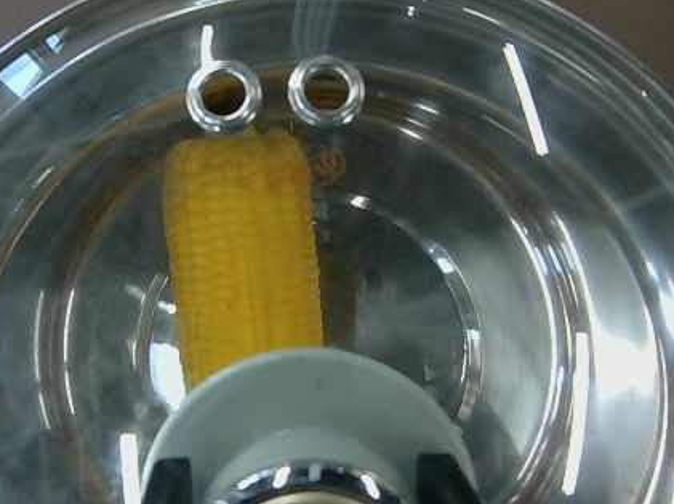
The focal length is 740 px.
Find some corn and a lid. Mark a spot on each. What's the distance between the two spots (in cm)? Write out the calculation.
Corn: at (237, 191), depth ≈ 23.5 cm
Lid: at (537, 236), depth ≈ 24.8 cm
Gap in the image plane ≈ 10.1 cm
Depth gap = 24.8 - 23.5 = 1.3 cm
Distance = √(gap in the image plane² + depth gap²) = √(10.1² + 1.3²) = 10.2 cm
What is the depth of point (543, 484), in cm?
24.6
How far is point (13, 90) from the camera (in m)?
0.199
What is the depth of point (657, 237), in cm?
20.9
